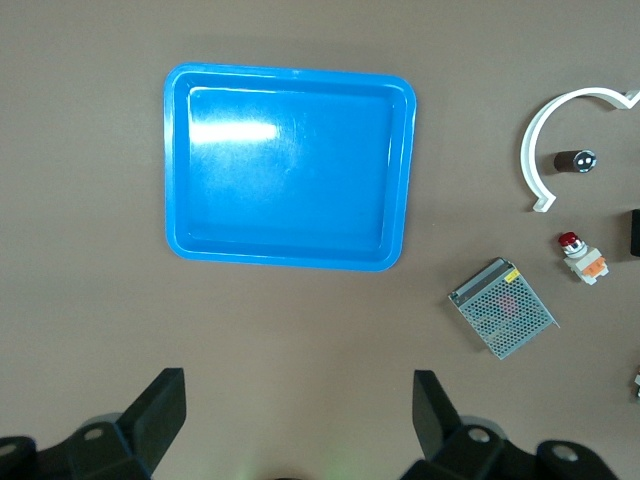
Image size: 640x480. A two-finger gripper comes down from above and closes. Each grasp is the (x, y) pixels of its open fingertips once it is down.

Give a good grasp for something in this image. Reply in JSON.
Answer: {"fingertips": [[569, 179], [573, 143]]}

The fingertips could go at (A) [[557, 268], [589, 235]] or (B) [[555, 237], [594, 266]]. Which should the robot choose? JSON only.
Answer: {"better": "A", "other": "finger_hits_object"}

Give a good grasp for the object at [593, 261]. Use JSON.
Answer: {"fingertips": [[560, 268], [594, 243]]}

